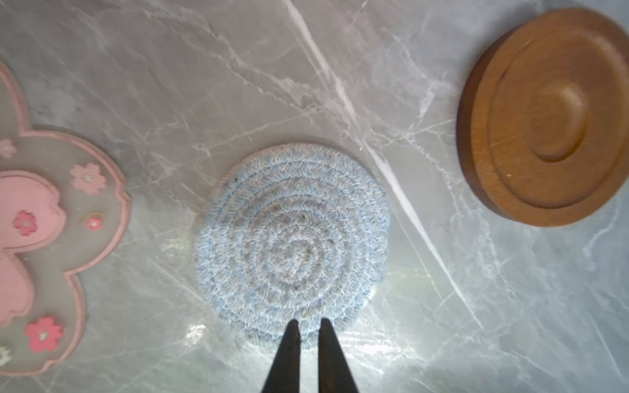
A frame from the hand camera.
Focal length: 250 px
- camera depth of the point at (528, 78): 137mm
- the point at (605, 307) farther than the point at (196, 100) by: 51mm
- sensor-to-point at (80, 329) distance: 131mm
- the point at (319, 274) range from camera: 139mm
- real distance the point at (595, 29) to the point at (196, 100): 212mm
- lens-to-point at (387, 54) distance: 132mm
